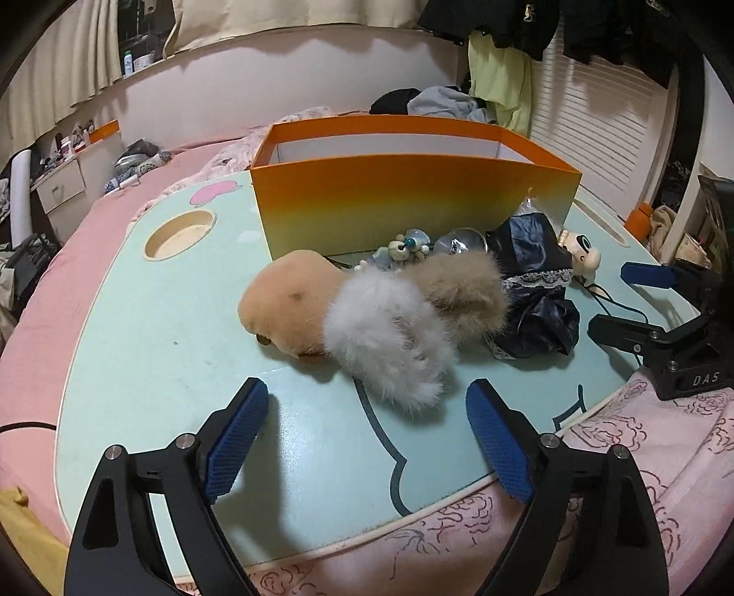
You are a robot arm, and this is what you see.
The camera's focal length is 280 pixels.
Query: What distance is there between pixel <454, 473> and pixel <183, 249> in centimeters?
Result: approx. 25.3 centimeters
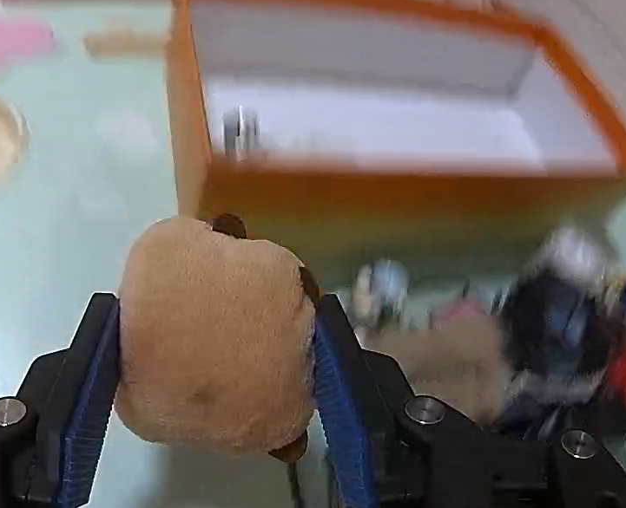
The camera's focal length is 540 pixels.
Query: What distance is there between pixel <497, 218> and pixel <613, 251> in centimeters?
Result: approx. 11.8 centimeters
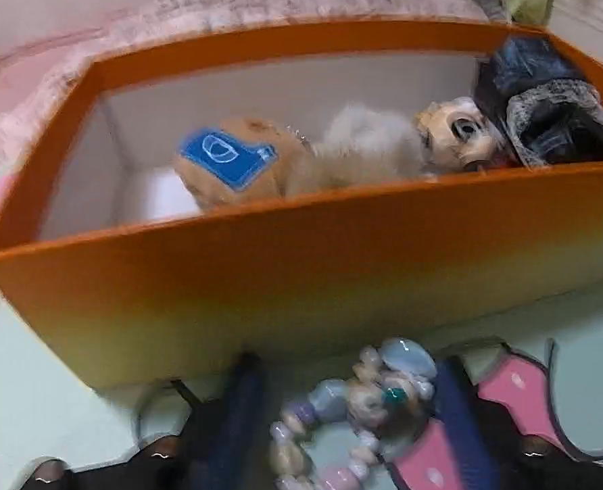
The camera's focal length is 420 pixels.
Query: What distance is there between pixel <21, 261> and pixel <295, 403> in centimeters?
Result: approx. 8.3 centimeters
